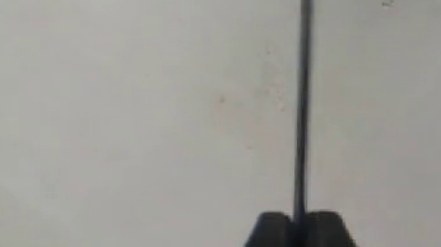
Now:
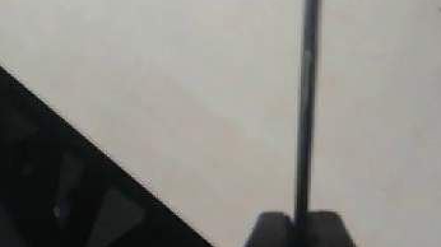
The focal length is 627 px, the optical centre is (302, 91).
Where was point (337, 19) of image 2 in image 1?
[123, 96]
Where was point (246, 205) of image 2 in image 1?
out of view
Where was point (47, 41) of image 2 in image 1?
out of view
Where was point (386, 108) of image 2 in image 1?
[167, 186]
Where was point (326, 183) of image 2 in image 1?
out of view
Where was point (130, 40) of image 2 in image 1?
out of view
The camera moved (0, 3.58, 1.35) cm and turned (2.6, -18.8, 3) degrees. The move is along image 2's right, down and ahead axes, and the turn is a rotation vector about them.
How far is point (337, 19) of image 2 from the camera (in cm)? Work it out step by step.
Same point in image 1: (123, 96)
Lens distortion: small
With the camera's turn undone = (123, 96) rotated by (-2.6, 18.8, -3) degrees = (334, 128)
Parallax in y = 128 − 19 = 109 px
Pixels from centre = 128 − 91 = 37 px
Depth = (focal length × move down − pixels from centre × move ahead) / parallax = (627 × 3.58 − 37 × 1.35) / 109 = (2244.66 − 49.95) / 109 = 2194.71 / 109 = 20.1 cm
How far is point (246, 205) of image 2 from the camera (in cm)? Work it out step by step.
Same point in image 1: out of view, so can't triangulate
Estimated depth ≈ 22.0 cm
